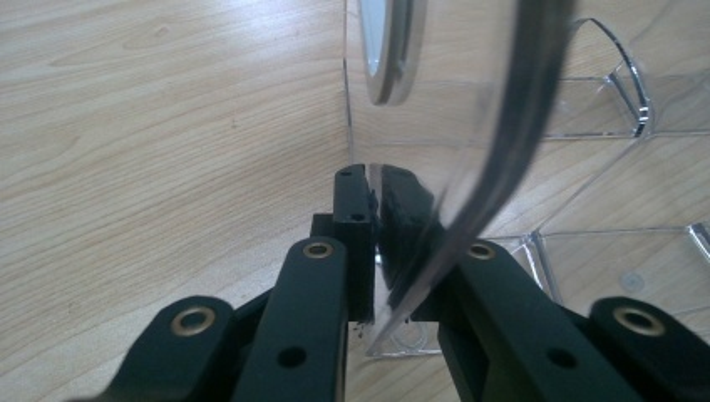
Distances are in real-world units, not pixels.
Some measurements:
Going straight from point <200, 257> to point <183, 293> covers 1.6 cm.
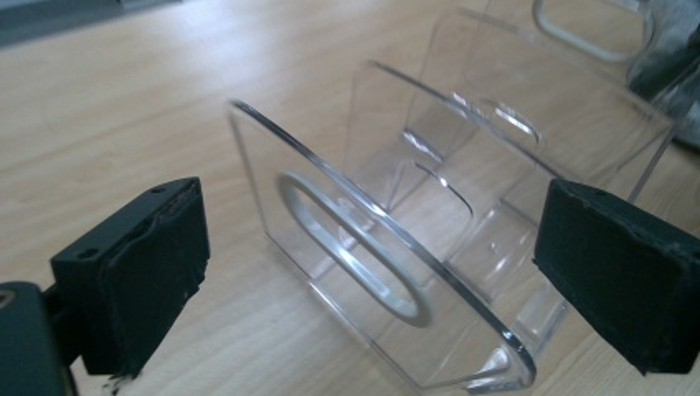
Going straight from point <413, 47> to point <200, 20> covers 24.2 cm.
